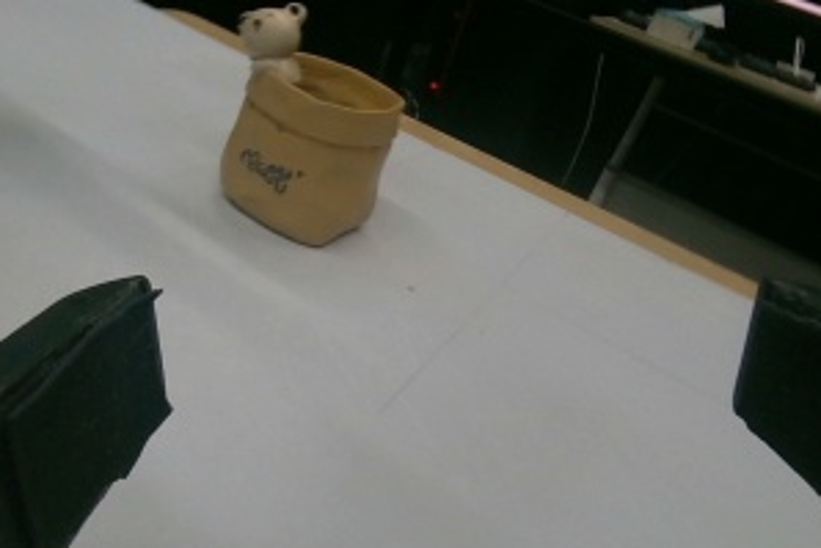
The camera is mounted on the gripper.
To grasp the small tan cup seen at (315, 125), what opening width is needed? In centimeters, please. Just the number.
7.4

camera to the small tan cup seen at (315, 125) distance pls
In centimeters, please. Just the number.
27.8

